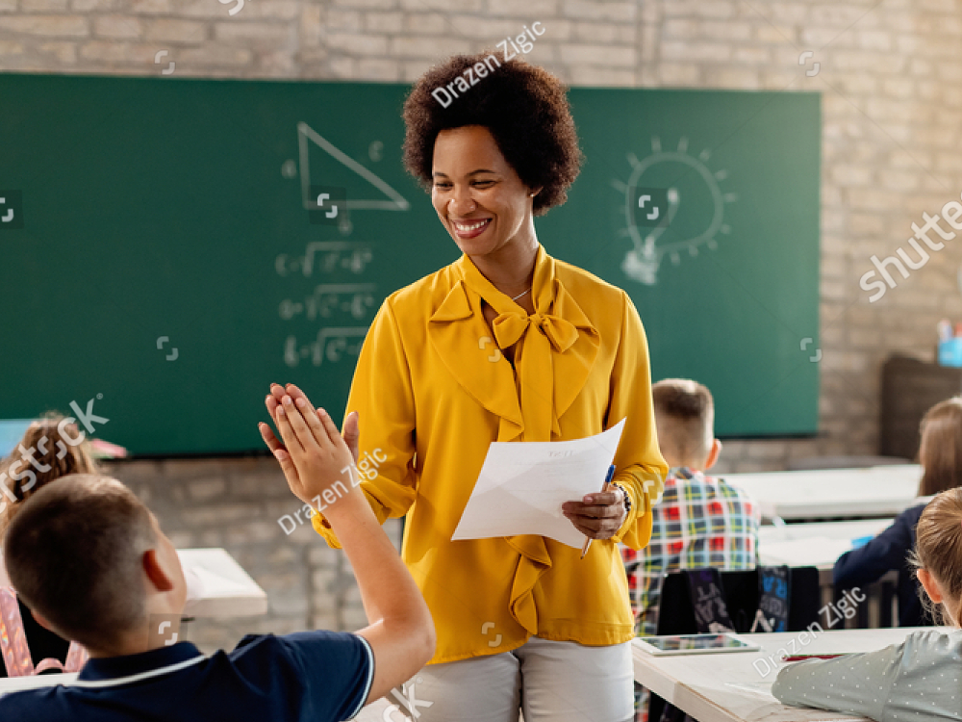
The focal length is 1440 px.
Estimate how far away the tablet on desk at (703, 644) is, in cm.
254.1
